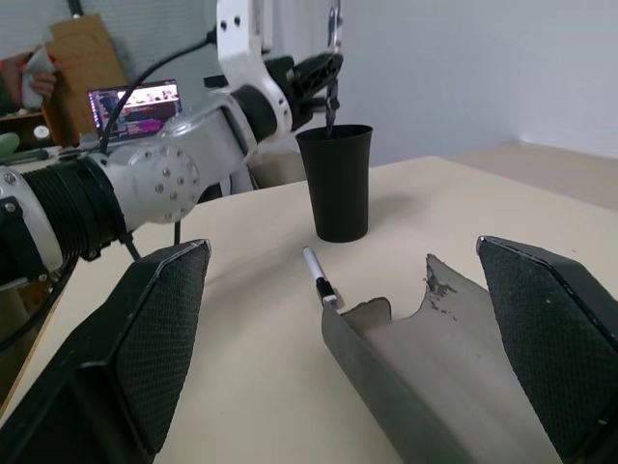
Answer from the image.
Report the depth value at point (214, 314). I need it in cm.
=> 32.7cm
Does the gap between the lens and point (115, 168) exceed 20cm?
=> Yes
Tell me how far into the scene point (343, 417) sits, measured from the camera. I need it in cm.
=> 22.0cm
